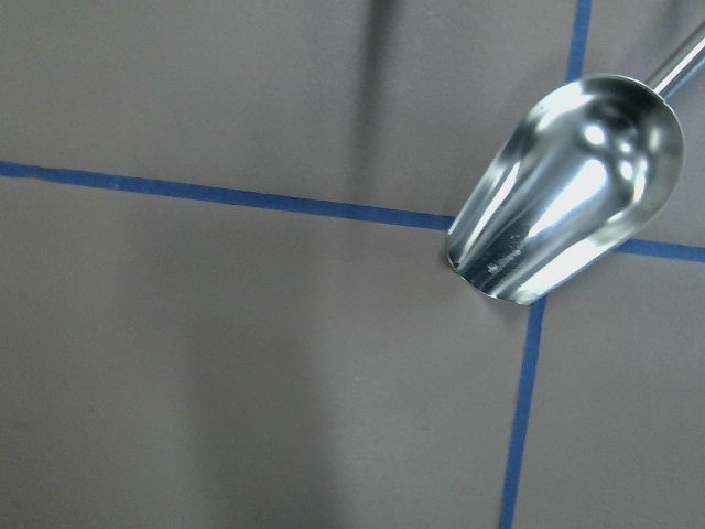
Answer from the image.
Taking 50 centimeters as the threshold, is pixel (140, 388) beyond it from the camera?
No
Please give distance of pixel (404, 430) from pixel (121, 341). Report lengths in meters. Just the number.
0.20
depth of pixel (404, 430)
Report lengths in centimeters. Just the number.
34
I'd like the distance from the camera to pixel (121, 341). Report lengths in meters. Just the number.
0.34
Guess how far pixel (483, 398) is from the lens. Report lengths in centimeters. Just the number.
34
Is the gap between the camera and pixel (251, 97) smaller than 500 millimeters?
Yes
